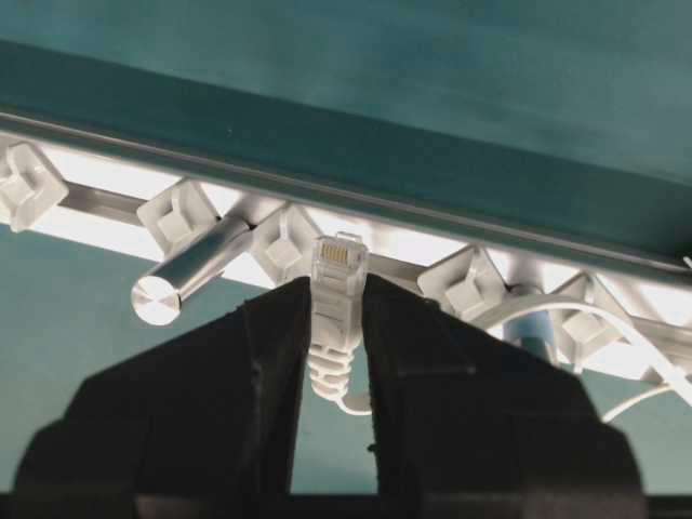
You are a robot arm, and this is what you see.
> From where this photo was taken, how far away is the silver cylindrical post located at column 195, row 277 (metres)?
0.164
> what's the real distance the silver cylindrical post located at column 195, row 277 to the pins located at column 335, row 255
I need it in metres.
0.035
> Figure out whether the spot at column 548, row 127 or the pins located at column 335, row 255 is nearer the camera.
pins located at column 335, row 255
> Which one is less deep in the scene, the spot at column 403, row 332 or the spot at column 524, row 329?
spot at column 403, row 332
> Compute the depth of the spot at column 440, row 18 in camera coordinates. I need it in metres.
0.197
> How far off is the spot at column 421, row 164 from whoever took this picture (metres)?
0.211
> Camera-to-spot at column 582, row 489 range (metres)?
0.069
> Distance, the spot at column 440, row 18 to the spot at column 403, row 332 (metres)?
0.121
